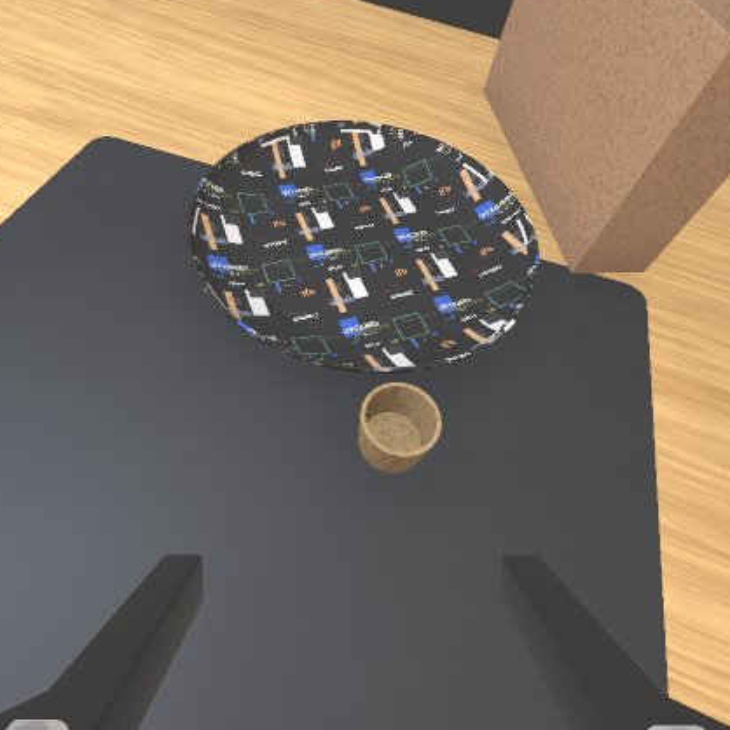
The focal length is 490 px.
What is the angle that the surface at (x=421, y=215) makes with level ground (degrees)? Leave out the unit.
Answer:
0
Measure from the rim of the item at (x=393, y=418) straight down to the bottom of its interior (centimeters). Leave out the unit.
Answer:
2.6
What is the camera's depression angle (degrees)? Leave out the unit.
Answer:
57
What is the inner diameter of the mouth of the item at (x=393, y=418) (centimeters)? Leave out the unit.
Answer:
3.6
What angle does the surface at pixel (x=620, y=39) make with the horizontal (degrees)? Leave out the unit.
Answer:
90
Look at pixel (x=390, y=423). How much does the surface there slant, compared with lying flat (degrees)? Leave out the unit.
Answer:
0
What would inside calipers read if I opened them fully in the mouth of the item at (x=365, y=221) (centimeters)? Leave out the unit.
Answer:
22.8
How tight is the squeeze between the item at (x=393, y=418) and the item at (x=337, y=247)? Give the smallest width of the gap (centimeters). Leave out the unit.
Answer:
0.9
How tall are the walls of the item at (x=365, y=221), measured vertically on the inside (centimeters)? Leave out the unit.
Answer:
2.2
